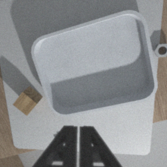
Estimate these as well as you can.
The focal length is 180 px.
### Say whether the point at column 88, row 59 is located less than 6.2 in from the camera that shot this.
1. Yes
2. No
2.

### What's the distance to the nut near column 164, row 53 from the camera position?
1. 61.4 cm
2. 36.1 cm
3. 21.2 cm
2.

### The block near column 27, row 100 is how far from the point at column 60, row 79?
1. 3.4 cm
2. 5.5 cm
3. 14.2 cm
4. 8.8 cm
4.

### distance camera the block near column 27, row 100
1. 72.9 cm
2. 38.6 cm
2.

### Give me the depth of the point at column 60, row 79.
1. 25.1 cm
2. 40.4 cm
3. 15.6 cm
2.

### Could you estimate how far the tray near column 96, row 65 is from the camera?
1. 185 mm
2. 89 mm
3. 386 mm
3.

